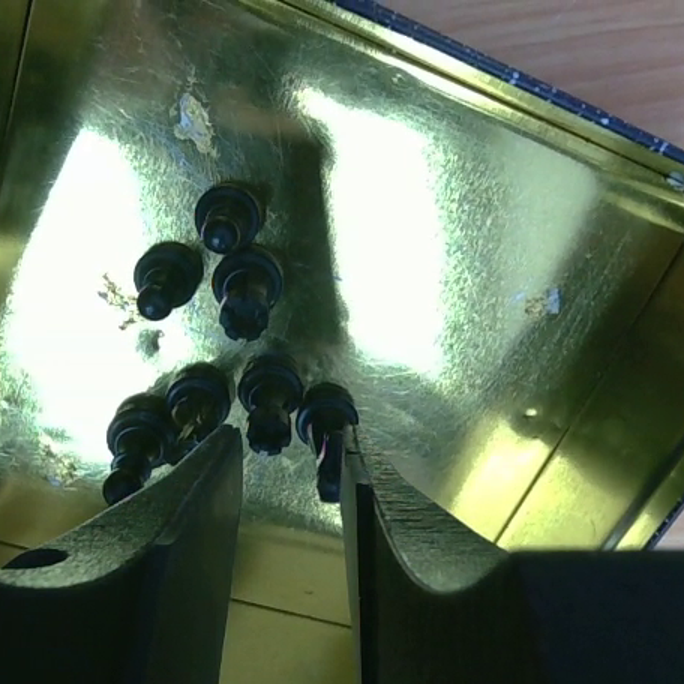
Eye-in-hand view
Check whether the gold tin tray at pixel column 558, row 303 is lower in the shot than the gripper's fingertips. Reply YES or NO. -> NO.
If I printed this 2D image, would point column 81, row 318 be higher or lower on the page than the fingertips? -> Higher.
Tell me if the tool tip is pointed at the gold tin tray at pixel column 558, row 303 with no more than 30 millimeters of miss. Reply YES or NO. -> NO
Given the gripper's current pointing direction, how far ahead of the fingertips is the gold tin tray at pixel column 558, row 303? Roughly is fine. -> Approx. 4 centimeters.
